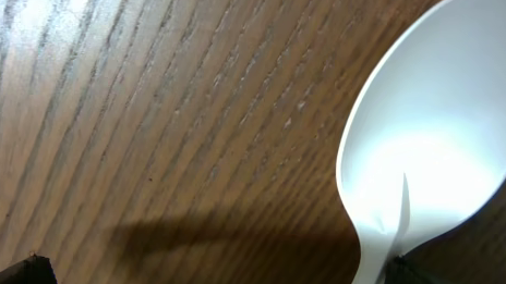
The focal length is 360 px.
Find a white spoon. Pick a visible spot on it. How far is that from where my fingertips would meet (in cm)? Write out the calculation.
Where the fingertips would meet: at (212, 277), depth ≈ 9.5 cm
White spoon: at (442, 119), depth ≈ 8.8 cm
Ahead = object depth - fingertip depth = 8.8 - 9.5 = -0.7 cm
Right of the fingertips ≈ 5.8 cm
Down from the fingertips ≈ -4.2 cm
Distance = √(ahead² + right² + down²) = √((-0.7)² + 5.8² + (-4.2)²) = 7.2 cm
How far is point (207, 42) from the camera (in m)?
0.092
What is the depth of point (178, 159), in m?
0.103
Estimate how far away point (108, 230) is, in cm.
11.4
